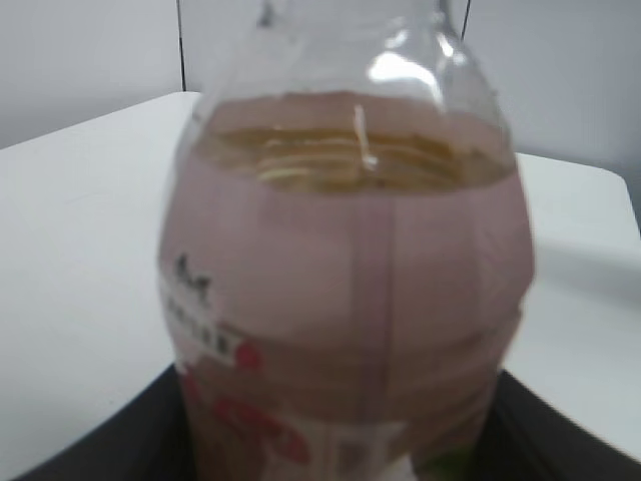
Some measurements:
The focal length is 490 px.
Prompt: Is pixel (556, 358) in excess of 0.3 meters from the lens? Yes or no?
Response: no

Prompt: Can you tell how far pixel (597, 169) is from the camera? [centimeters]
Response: 46.3 centimeters, roughly.

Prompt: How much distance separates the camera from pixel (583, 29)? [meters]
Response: 0.429 meters from the camera.

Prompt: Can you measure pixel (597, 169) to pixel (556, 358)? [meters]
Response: It comes to 0.289 meters.

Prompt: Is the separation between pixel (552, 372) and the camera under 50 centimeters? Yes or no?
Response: yes

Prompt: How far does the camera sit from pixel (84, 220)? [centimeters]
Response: Around 32.6 centimeters.

